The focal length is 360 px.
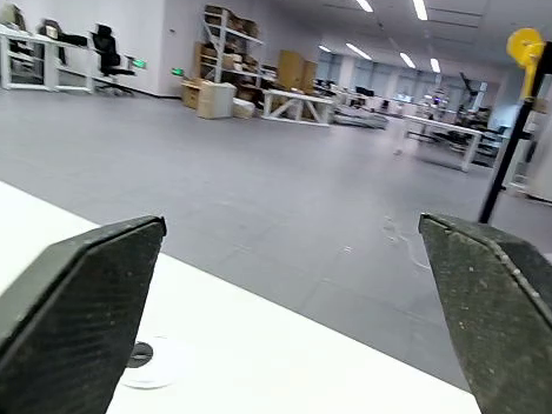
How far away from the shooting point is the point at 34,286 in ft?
0.19

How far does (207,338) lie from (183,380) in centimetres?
5.2

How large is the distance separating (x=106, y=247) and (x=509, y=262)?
0.08 metres

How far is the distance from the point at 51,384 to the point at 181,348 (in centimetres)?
28.5

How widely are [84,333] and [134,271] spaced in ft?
0.07

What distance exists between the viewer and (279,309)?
39.5 centimetres

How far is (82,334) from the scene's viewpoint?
0.06 meters

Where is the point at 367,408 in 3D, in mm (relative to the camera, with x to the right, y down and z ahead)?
(76, 166, 294)

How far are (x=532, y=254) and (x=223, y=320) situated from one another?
1.089 feet

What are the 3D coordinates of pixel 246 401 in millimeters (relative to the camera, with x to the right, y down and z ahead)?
(-23, 153, 281)

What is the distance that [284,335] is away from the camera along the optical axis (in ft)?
1.17

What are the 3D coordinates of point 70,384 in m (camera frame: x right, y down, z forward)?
(-0.035, 0.030, 0.061)

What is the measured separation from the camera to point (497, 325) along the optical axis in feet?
0.22

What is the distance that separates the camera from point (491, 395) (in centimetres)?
6.8

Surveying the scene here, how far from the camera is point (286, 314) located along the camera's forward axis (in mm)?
389

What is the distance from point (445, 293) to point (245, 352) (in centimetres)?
27.7

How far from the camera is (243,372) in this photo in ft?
1.01

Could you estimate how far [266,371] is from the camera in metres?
0.31
